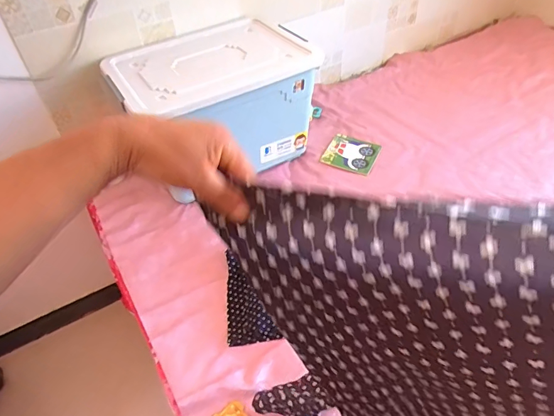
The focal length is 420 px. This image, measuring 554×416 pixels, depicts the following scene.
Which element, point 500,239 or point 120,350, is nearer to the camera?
point 500,239

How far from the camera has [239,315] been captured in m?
0.888

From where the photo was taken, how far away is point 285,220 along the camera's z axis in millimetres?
329

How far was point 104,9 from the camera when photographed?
1.078 m

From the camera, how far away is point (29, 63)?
105.7cm

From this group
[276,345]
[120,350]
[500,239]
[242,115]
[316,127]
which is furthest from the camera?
[120,350]

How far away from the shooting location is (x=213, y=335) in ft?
2.859

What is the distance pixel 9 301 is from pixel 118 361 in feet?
1.325

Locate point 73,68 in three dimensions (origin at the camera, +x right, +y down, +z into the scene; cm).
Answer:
(-53.4, -36.6, 111.1)

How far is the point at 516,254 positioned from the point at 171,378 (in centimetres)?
73.9

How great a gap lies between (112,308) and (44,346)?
0.258 meters

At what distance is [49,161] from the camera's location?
0.297 metres

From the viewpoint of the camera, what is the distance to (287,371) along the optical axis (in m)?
0.791

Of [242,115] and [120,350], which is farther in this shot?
[120,350]

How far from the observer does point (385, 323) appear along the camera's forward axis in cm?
35.9

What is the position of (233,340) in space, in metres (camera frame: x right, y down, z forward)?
(-0.087, 0.268, 0.857)

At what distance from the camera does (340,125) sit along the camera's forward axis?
1365mm

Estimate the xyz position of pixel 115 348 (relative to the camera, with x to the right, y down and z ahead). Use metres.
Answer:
(-0.583, 0.506, 1.525)

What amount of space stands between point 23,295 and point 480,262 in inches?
58.50

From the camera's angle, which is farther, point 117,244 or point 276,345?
point 117,244

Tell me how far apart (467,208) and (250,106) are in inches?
33.23

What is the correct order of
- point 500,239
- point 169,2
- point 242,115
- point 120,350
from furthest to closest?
point 120,350 > point 169,2 > point 242,115 > point 500,239

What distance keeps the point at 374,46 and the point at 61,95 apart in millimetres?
1099
